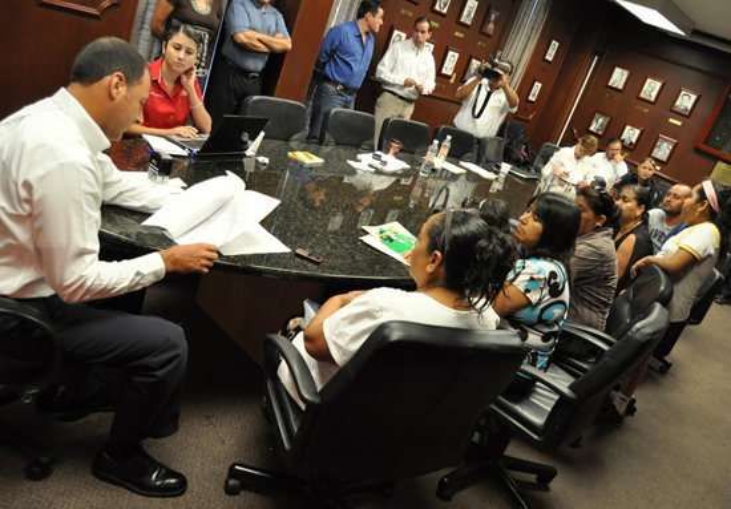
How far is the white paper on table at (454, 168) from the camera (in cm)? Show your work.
Edge pixels: (442, 163), (465, 173)
Physical size ≈ 18.5 cm
Size in the image = √((465 - 442)² + (173 - 163)²) = 25 px
Focal length ≈ 560 px
Distance from the camera = focal length × physical size / size in the image = 560 × 18.5 / 25 = 414.4 cm
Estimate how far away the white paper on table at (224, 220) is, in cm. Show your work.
Edge pixels: (175, 239), (287, 251)
Physical size ≈ 37.3 cm
Size in the image = √((287 - 175)² + (251 - 239)²) = 113 px
Distance from the camera = focal length × physical size / size in the image = 560 × 37.3 / 113 = 184.8 cm
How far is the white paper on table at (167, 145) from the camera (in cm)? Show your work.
Edge pixels: (145, 141), (188, 152)
Physical size ≈ 20.5 cm
Size in the image = √((188 - 145)² + (152 - 141)²) = 44 px
Distance from the camera = focal length × physical size / size in the image = 560 × 20.5 / 44 = 260.9 cm
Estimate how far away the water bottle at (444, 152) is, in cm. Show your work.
Edge pixels: (450, 134), (436, 169)
Physical size ≈ 27.1 cm
Size in the image = √((450 - 436)² + (169 - 134)²) = 38 px
Distance from the camera = focal length × physical size / size in the image = 560 × 27.1 / 38 = 399.4 cm
